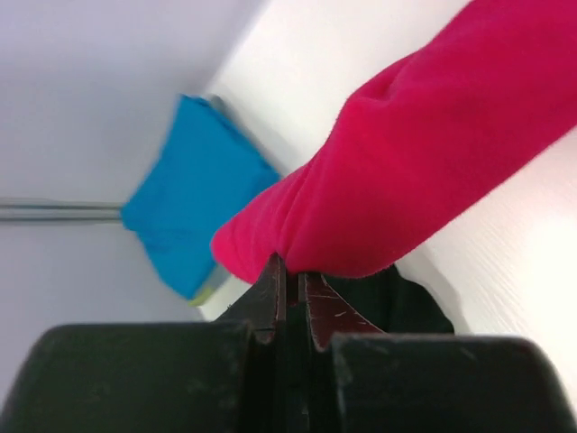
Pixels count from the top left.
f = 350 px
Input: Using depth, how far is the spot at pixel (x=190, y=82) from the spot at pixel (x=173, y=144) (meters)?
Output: That's roughly 0.125 m.
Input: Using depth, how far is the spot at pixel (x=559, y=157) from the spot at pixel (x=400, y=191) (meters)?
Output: That's roughly 0.314 m.
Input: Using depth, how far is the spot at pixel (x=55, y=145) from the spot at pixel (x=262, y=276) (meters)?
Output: That's roughly 0.555 m.
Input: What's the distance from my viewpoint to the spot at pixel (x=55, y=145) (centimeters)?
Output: About 52.5 cm from the camera.
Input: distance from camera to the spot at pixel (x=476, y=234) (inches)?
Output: Its depth is about 14.5 in.
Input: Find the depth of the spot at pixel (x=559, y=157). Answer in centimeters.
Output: It's 32.9 cm away.
